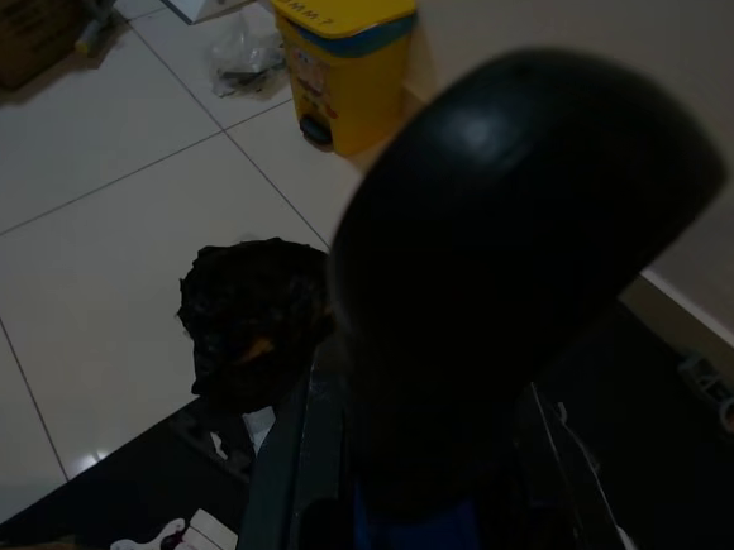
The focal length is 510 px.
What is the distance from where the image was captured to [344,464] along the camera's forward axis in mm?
66

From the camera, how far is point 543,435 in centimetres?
7.1

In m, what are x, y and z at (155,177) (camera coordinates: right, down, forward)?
(-0.420, -0.194, 1.005)

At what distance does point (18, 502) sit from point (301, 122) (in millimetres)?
810

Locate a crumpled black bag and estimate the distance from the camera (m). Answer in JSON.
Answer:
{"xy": [249, 312], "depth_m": 0.754}

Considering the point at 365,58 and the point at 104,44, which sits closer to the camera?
the point at 365,58

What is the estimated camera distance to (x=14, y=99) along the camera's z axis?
113.1cm

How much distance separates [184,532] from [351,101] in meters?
0.744

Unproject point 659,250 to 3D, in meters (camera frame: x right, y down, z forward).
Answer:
(0.033, -0.003, 0.057)

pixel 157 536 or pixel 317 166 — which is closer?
pixel 157 536

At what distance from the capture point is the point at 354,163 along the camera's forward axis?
3.394 ft

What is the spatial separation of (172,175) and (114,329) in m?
0.339

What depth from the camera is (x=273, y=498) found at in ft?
0.208

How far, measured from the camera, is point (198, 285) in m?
0.778

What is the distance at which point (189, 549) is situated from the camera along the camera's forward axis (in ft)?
2.127

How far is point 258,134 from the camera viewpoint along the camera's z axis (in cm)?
107.8

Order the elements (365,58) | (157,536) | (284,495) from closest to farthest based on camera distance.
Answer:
1. (284,495)
2. (157,536)
3. (365,58)

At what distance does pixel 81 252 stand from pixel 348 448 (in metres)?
0.986
